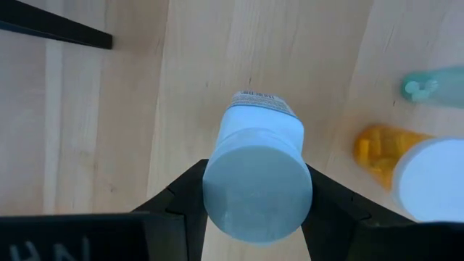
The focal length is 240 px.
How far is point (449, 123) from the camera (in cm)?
16.8
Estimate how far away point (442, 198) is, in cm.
11.3
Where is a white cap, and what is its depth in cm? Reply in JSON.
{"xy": [428, 192], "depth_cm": 11.3}
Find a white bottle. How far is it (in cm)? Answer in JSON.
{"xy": [257, 177], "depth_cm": 7.9}
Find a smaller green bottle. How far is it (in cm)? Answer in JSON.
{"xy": [432, 87], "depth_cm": 16.4}
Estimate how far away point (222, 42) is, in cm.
17.0
